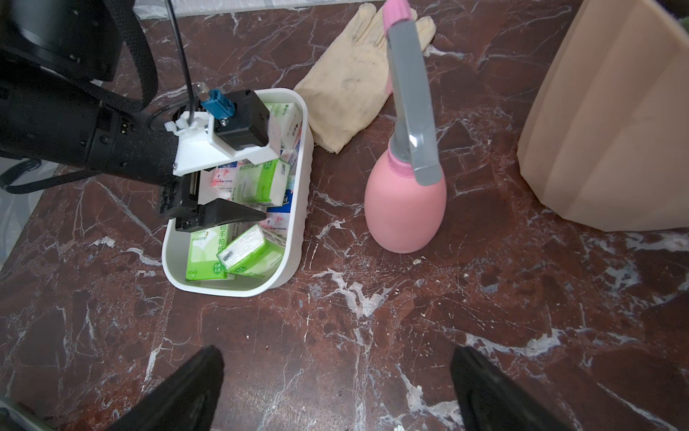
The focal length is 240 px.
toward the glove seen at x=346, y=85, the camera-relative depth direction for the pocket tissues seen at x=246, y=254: farther
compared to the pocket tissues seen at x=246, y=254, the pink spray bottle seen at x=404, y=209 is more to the right in this shot.
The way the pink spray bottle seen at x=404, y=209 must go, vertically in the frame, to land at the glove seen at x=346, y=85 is up.
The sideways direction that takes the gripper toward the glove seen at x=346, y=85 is right.
